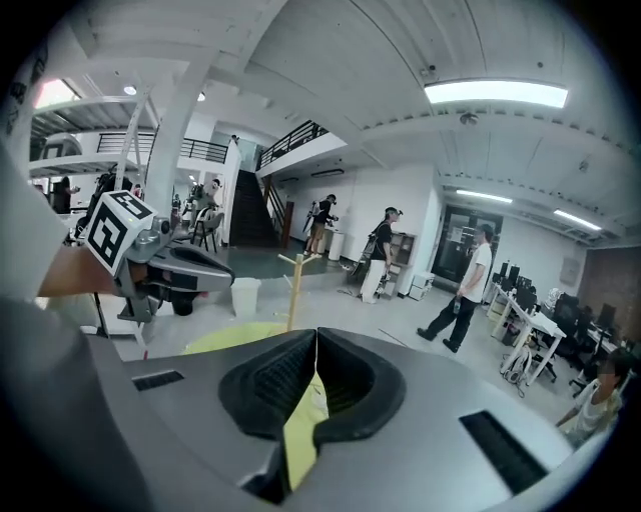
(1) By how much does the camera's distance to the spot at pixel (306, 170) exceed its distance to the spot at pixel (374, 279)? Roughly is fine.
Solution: 2.2 m
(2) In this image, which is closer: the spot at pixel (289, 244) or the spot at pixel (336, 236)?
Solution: The spot at pixel (336, 236)
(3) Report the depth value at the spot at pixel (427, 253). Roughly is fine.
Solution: 3.2 m
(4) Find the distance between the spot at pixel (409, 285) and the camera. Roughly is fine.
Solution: 2.9 m
